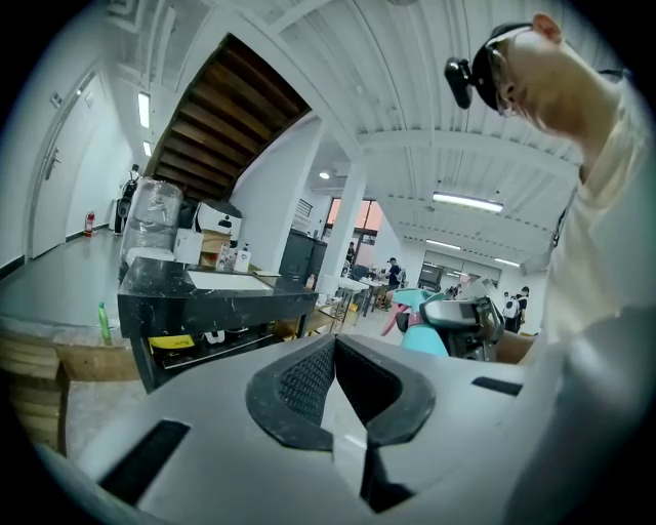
Query: Depth to point (395, 253), please. In m, please.
Result: approximately 4.59 m
Query: Is point (418, 251) nearer the camera than point (258, 131), or is it the reverse?
Result: point (258, 131)
Query: Depth to point (467, 313), please. In m, please.
Result: approximately 0.14 m
Query: How far are point (218, 135) and point (407, 241) from each other, in m?
Result: approximately 5.48 m
